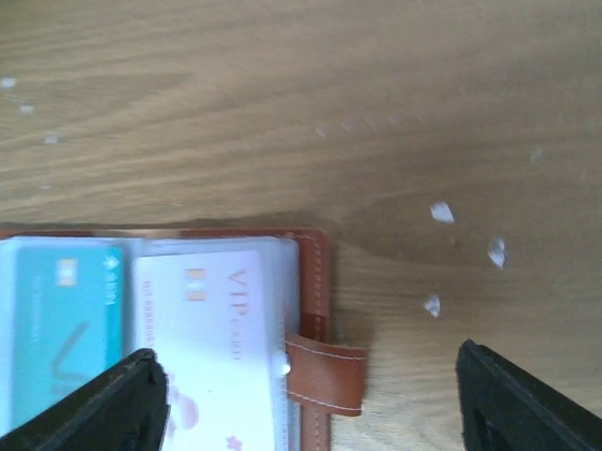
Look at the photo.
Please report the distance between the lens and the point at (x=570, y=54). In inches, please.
5.2 in

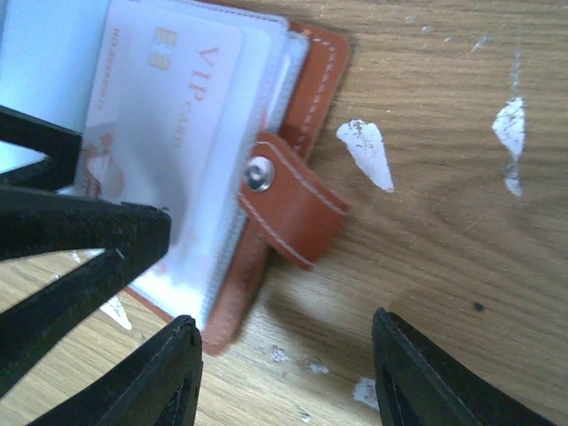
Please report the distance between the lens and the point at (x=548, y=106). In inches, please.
3.1 in

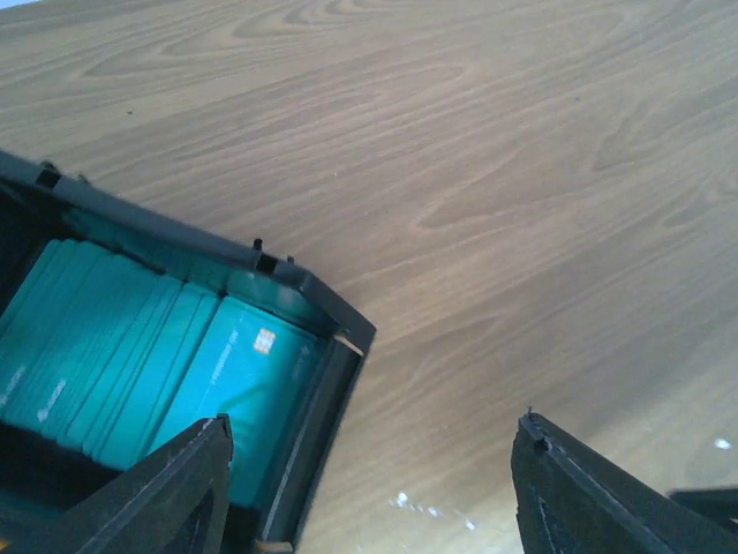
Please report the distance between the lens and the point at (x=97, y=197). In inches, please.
6.8 in

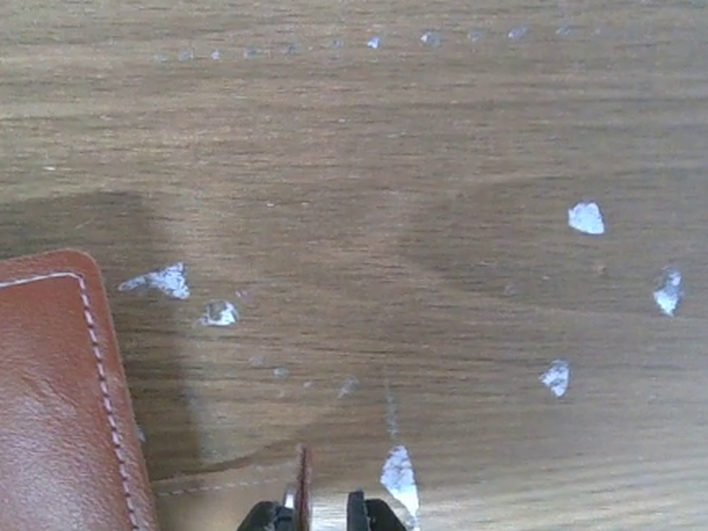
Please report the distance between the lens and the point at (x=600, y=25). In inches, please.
4.9 in

